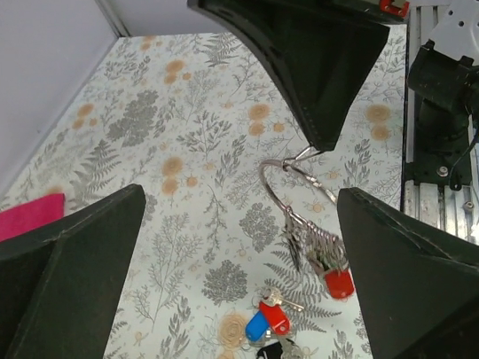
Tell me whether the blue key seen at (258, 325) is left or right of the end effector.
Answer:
That's right.
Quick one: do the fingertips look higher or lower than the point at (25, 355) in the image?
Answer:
The fingertips are higher in the image.
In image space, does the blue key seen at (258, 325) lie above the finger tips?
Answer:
No.
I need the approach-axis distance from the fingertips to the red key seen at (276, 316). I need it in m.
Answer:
About 0.030m.
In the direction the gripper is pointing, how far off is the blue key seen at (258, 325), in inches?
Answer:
0.8in along the approach axis.
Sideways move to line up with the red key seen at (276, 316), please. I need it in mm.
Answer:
38mm right or so.
